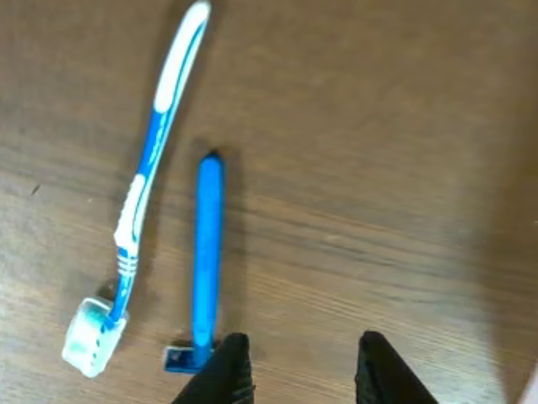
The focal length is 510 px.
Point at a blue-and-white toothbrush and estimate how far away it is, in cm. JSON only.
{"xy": [103, 317], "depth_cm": 24.6}
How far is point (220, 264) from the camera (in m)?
0.252
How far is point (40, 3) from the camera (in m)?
0.221
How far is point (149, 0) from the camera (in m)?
0.220
